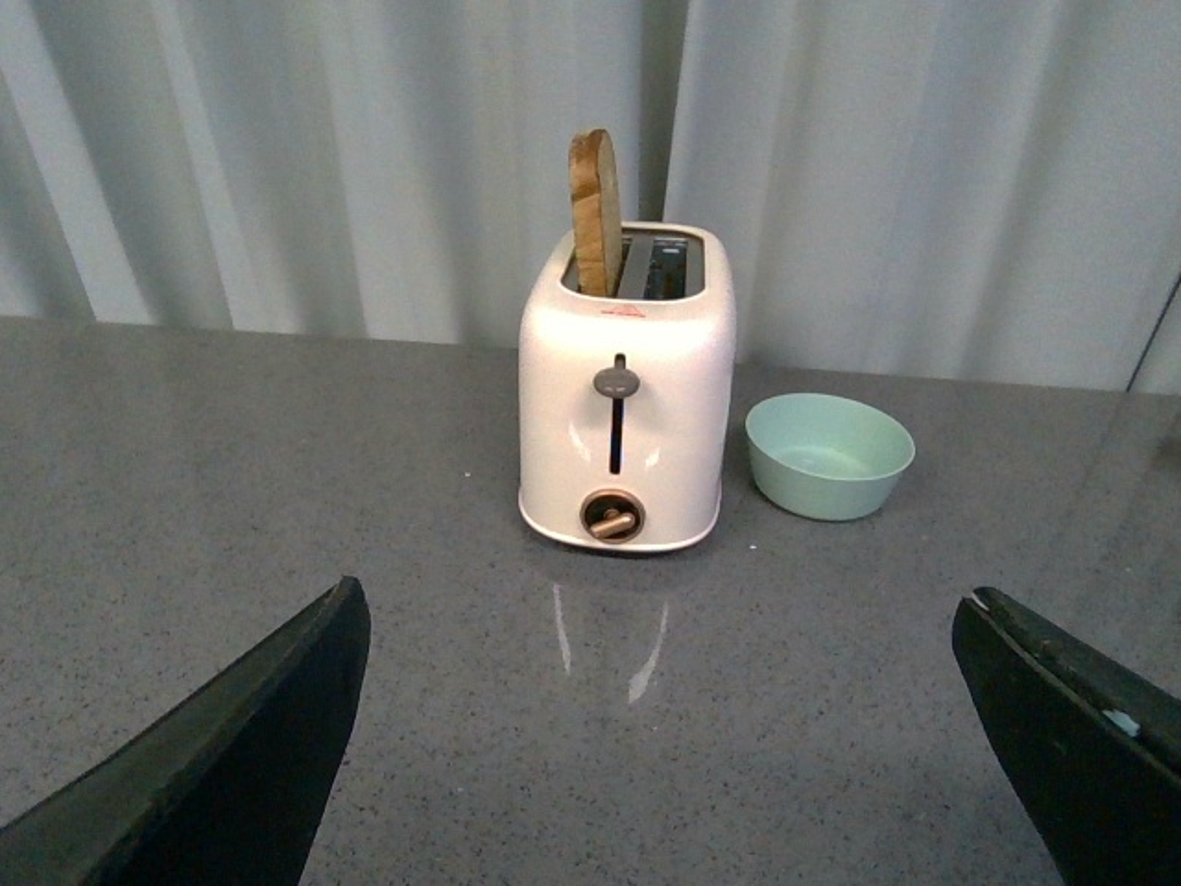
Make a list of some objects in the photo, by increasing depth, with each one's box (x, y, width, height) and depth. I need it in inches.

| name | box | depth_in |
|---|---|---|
| white toaster | [519, 223, 217, 329] | 15.8 |
| bread slice | [568, 129, 54, 168] | 16.8 |
| mint green bowl | [746, 393, 169, 128] | 22.9 |
| white curtain | [0, 0, 1181, 391] | 24.9 |

